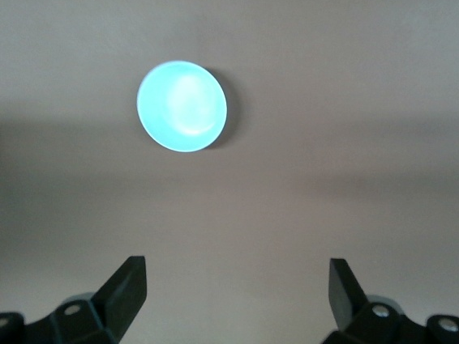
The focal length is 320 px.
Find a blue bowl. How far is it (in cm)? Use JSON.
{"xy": [181, 107], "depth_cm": 44.6}
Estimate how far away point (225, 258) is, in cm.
51.8
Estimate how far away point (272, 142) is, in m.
0.463
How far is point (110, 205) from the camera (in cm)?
50.3
